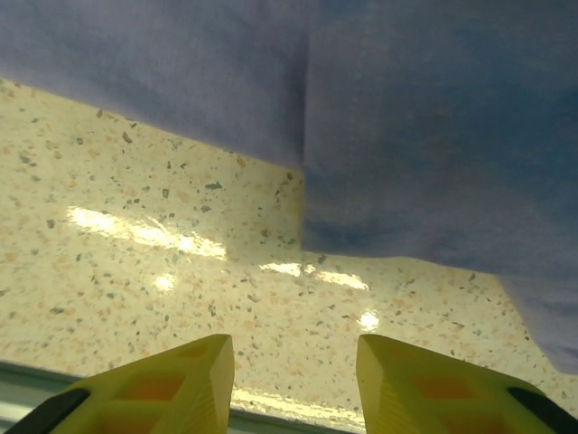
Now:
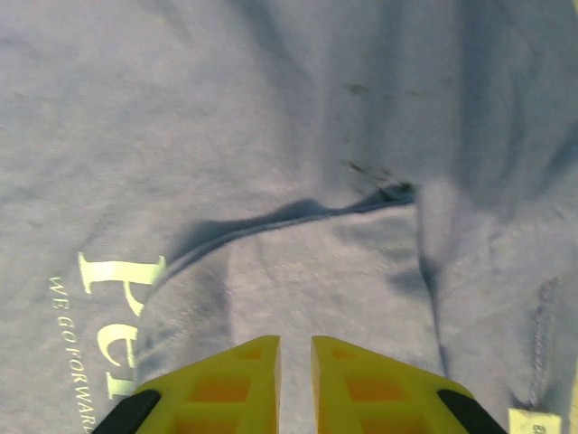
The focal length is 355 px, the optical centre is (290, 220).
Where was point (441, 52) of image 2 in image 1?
out of view
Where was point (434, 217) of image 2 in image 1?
out of view
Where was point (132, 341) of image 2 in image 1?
out of view
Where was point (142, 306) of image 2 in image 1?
out of view
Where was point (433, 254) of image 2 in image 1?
out of view
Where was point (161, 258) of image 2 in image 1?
out of view
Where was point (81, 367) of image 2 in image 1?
out of view
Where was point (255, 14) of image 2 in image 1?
out of view
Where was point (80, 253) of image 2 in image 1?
out of view
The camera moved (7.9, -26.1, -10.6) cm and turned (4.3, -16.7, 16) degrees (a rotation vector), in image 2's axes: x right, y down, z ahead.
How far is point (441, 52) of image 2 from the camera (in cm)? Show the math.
Same point in image 1: out of view, so can't triangulate
Depth by eye ≈ 11.9 cm
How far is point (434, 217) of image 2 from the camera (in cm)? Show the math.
Same point in image 1: out of view, so can't triangulate
Depth by eye ≈ 13.3 cm
